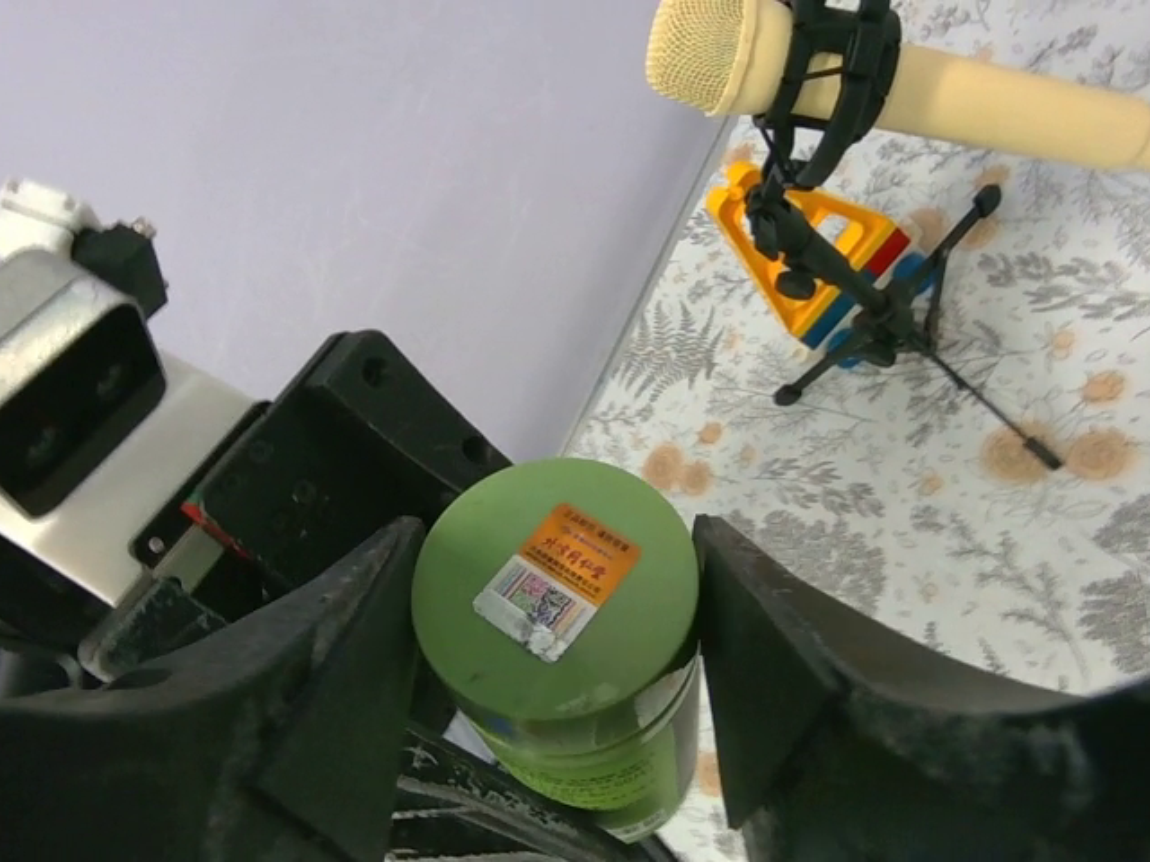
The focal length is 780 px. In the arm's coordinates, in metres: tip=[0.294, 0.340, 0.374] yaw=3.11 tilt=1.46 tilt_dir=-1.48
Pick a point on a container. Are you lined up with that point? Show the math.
Container: pixel (557, 561)
Where the gripper would land, going straight down: (1147, 743)
Gap right in the picture ~ 0.011 m (measured parallel to the ground, though from here the point appears left of the landing spot)
Gap up in the picture ~ -0.011 m (measured parallel to the ground, though from here the point appears above the landing spot)
Picture right, in the arm's axes = (cos(yaw), sin(yaw)) = (cos(3.11), sin(3.11)) = (-1.000, 0.032)
Picture up, in the arm's axes = (-sin(yaw), cos(yaw)) = (-0.032, -1.000)
Move = gap right * picture right + gap up * picture up = 0.011 * (-1.000, 0.032) + (-0.011) * (-0.032, -1.000) = (-0.011, 0.011) m
New position = tip + move = (0.294, 0.340) + (-0.011, 0.011) = (0.283, 0.351) m
Length of the move = sqrt((-0.011)**2 + 0.011**2) = 0.016 m
Lined up (within 0.02 m)? 0.016 < 0.02, so yes
